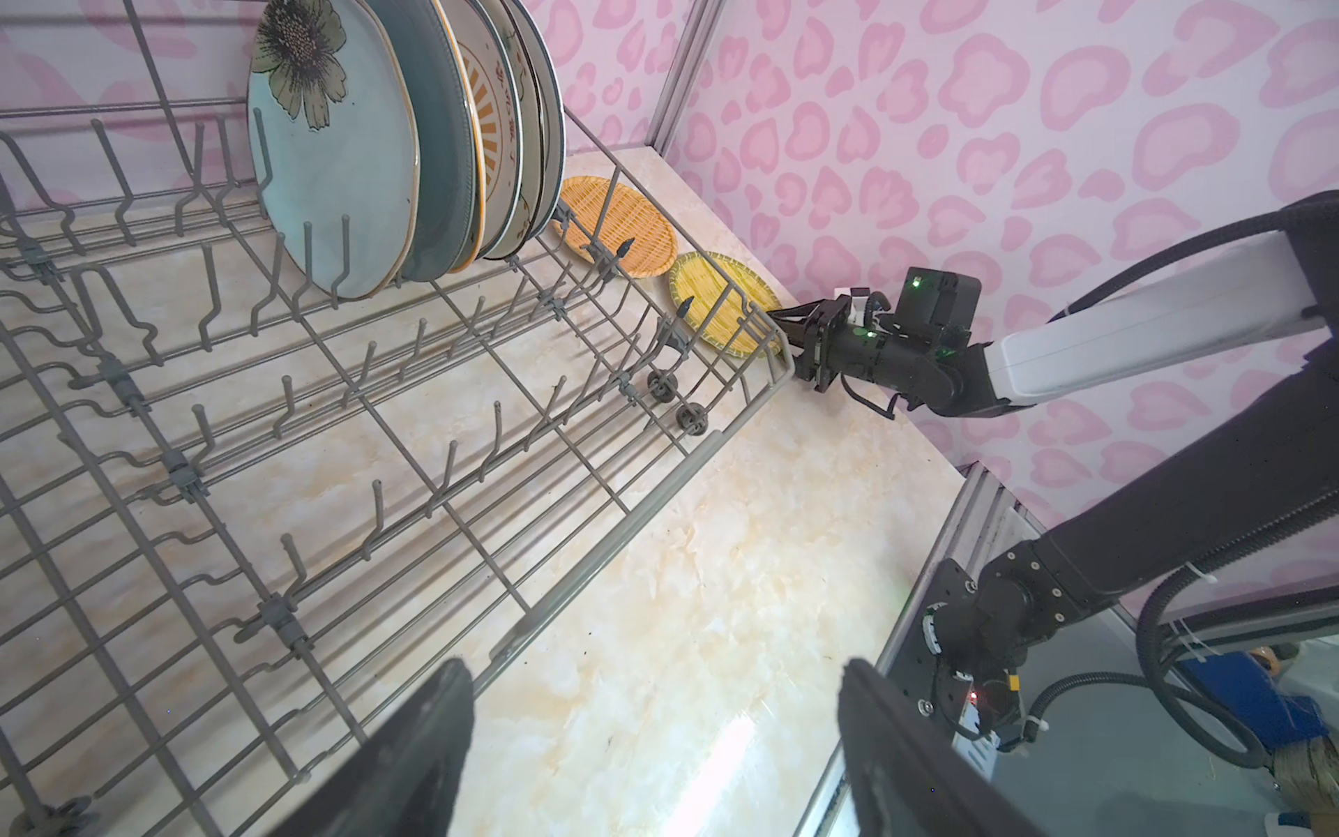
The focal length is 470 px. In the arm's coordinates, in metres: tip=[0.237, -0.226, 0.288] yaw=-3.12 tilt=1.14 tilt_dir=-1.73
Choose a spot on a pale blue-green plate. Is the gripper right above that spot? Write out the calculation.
Pale blue-green plate: at (333, 158)
Spot straight below the gripper: (485, 763)
Error right in the picture ≈ -0.193 m
Error up in the picture ≈ 0.342 m
Picture right, in the arm's axes = (cos(yaw), sin(yaw)) = (cos(-3.12), sin(-3.12)) = (-1.000, -0.022)
Picture up, in the arm's axes = (-sin(yaw), cos(yaw)) = (0.022, -1.000)
Move = error right * picture right + error up * picture up = -0.193 * (-1.000, -0.022) + 0.342 * (0.022, -1.000) = (0.201, -0.338) m
Target = tip + move = (0.237, -0.226) + (0.201, -0.338) = (0.438, -0.564) m
Length of the move = sqrt(0.201^2 + (-0.338)^2) = 0.393 m
Lined up (within 0.02 m)? 0.393 >= 0.02, so no
